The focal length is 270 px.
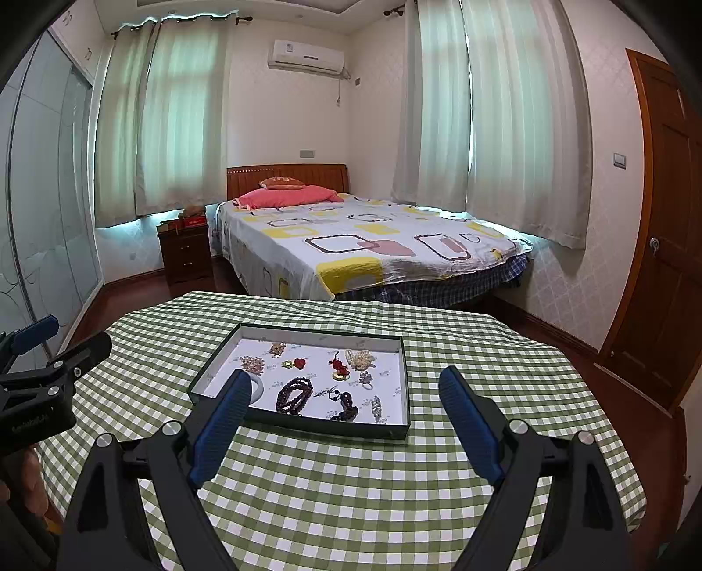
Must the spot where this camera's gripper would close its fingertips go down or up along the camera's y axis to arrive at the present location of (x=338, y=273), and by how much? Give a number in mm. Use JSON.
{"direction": "up", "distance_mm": 116}

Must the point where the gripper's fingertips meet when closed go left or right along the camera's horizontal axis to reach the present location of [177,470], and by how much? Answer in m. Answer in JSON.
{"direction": "left", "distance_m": 0.046}

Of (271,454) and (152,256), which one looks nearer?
(271,454)

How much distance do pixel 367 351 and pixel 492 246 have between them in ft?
3.780

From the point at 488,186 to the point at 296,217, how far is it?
1.278 metres

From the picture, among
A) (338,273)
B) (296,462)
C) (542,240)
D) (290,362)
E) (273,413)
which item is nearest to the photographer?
(296,462)

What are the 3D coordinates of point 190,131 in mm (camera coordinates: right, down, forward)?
(-1410, -1571, 1809)

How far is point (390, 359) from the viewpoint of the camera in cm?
49.0

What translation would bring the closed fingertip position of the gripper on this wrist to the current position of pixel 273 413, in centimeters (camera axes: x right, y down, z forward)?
(-9.4, 11.2, 19.9)

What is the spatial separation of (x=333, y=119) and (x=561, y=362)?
10.324ft

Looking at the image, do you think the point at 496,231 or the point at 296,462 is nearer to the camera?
the point at 296,462

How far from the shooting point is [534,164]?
1.147 metres

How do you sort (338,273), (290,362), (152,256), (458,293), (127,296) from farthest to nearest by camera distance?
1. (152,256)
2. (127,296)
3. (458,293)
4. (338,273)
5. (290,362)

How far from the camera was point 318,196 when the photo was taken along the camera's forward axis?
2301mm

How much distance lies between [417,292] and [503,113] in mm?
1432

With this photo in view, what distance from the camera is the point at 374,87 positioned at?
84.25 inches

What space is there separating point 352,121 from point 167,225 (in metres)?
2.254

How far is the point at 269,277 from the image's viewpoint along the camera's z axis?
41.20 inches

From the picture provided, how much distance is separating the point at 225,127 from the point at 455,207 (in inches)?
84.25

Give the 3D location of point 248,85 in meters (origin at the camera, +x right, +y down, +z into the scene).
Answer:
(-0.955, -2.193, 1.943)

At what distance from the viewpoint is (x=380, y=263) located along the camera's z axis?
32.39 inches

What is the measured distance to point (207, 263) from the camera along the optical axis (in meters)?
2.148

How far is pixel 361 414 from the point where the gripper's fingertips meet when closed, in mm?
275

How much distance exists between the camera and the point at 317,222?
134.9cm

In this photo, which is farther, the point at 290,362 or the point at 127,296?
the point at 127,296

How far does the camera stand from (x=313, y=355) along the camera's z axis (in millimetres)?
496

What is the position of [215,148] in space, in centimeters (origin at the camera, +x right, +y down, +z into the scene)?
(-117.9, -141.3, 198.1)
